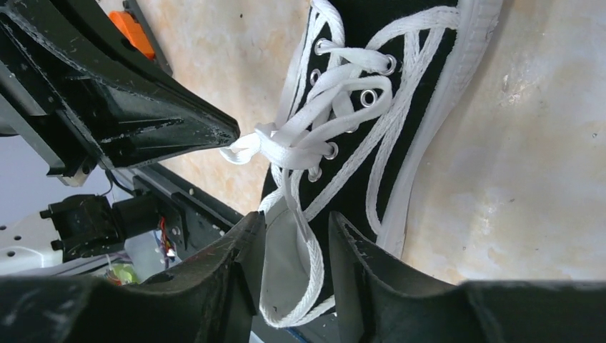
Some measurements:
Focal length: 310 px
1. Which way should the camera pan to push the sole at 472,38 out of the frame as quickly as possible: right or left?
left
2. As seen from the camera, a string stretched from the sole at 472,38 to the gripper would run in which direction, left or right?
left
